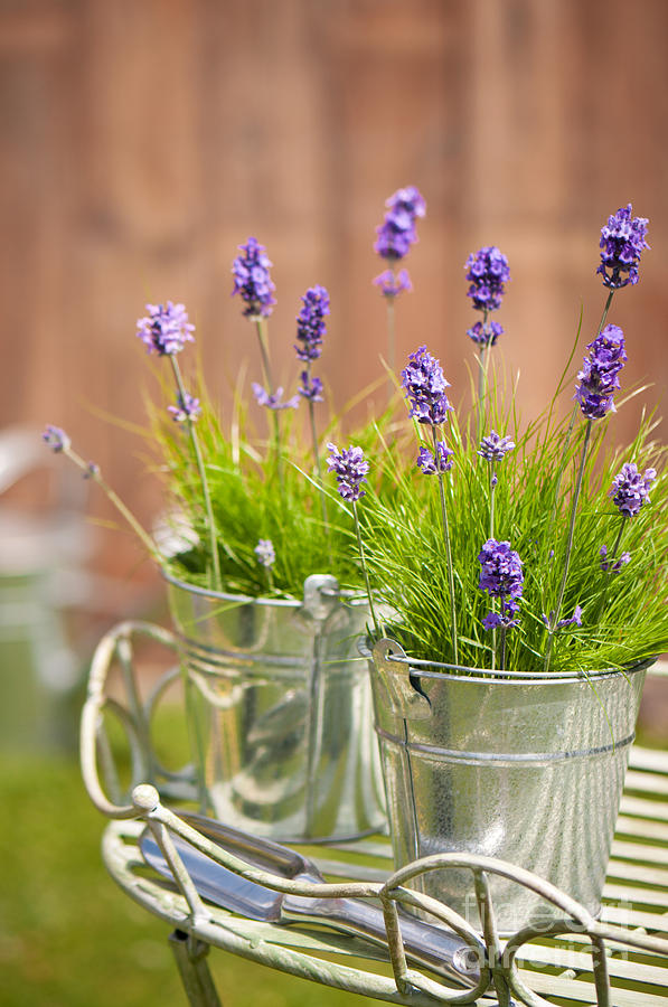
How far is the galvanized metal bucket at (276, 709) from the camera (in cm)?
187.9
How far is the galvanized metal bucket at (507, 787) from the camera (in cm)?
173.2
